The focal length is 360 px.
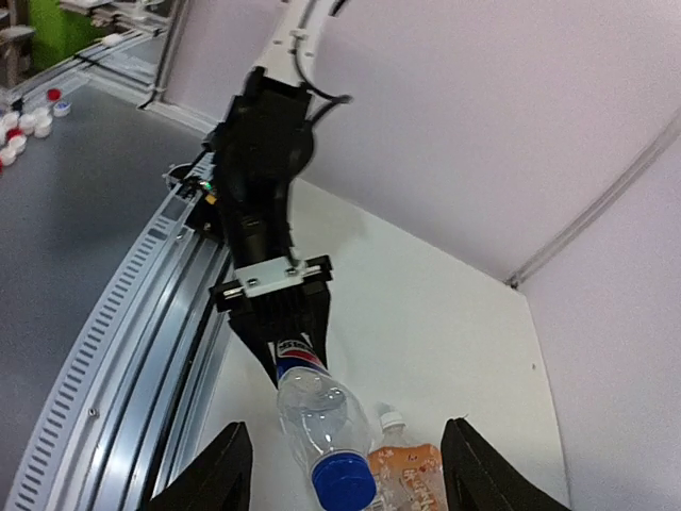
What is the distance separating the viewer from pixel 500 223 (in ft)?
2.750

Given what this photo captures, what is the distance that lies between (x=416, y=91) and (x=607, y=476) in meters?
0.837

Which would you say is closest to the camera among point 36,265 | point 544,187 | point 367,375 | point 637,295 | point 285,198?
point 285,198

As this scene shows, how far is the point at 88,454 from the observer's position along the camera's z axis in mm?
263

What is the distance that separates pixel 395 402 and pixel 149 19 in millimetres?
1242

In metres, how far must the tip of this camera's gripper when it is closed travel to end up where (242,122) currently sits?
0.202

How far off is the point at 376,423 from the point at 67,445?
1.252 ft

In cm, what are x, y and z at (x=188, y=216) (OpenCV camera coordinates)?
(-23.4, -5.7, 51.8)

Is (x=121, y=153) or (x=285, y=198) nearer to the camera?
(x=285, y=198)

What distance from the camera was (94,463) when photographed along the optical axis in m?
0.261

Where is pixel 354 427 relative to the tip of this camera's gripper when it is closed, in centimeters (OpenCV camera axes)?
(0.6, 4.4, 9.4)

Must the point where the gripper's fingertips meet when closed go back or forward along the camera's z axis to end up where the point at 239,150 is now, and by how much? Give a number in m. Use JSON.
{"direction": "forward", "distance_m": 0.127}

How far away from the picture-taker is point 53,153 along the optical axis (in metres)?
0.452

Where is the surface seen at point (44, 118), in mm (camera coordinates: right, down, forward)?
(-520, -236, 453)

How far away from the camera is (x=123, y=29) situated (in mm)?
820

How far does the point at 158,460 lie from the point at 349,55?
0.685 m

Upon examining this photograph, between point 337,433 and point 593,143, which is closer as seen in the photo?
point 337,433

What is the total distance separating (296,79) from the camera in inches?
12.35

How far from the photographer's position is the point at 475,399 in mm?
573

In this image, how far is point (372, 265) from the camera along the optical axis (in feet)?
2.189

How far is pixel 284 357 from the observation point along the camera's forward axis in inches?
9.46

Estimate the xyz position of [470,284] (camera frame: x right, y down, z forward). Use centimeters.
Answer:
(29.4, 7.0, 79.7)

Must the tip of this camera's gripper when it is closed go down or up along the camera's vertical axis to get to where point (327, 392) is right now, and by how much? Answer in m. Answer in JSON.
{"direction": "down", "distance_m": 0.026}

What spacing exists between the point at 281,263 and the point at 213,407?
0.237 meters

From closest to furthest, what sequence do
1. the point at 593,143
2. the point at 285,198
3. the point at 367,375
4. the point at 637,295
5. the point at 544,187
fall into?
1. the point at 285,198
2. the point at 367,375
3. the point at 637,295
4. the point at 593,143
5. the point at 544,187

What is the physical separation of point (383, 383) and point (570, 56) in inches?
27.18

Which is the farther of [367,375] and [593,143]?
[593,143]
